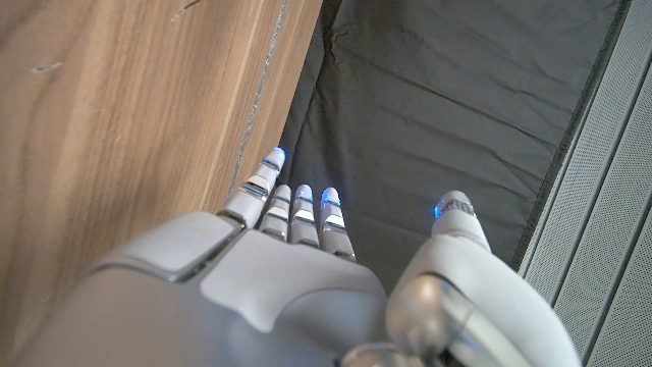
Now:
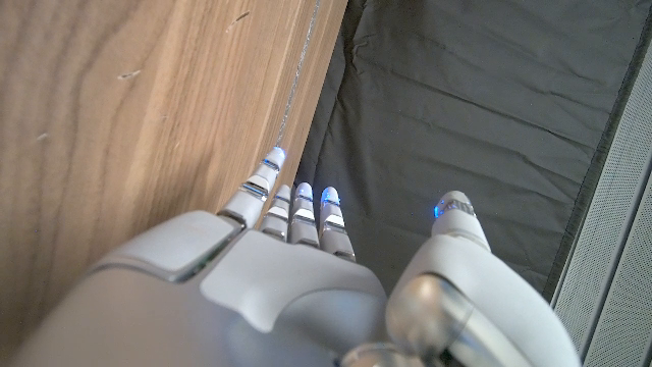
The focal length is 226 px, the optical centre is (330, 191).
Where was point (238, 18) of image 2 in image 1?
[187, 6]
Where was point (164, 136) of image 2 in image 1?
[100, 129]
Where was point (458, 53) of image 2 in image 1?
[436, 47]
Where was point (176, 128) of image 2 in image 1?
[115, 122]
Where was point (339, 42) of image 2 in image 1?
[318, 29]
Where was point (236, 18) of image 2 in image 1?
[184, 6]
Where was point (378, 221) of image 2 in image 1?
[354, 212]
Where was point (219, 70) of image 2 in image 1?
[166, 61]
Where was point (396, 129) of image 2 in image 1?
[374, 122]
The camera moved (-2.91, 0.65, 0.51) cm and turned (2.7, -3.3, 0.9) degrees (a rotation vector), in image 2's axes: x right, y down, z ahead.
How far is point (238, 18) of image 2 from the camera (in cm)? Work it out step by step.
Same point in image 1: (187, 6)
Lens distortion: small, but non-square pixels can throw off triangulation
Depth: about 18.5 cm
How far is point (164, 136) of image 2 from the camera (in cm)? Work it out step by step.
Same point in image 1: (100, 129)
Lens distortion: small
With the camera's turn undone = (100, 129) rotated by (-2.7, 3.3, -0.9) degrees = (127, 147)
Shift in x = 127 - 164 = -37 px
Pixels from centre = 127 - 330 = -203 px
Depth = (focal length * move right - pixels from centre * move ahead) / shift = (226 * (-2.91) - (-203) * 0.51) / (-37) = (-657.66 - (-103.53)) / (-37) = -554.13 / (-37) = 15.0 cm
